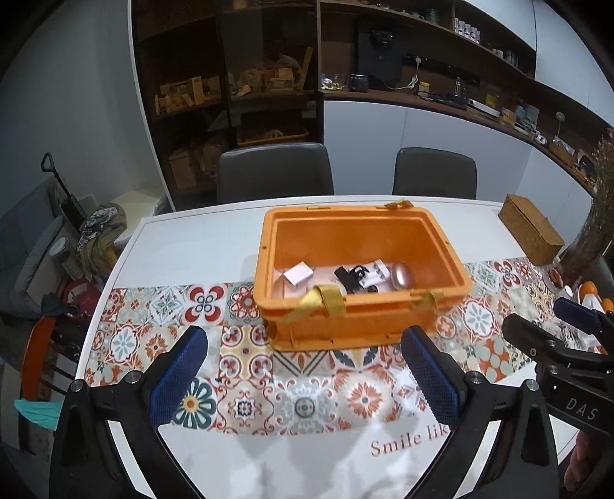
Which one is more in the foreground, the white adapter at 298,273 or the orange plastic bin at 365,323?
The orange plastic bin.
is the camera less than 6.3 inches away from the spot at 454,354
No.
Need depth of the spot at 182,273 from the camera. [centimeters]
Approximately 49.2 centimeters.
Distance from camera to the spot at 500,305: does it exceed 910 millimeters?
No.
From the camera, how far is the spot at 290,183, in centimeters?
Approximately 75.1 centimeters.
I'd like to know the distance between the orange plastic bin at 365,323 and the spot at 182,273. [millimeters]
Approximately 409 millimeters.
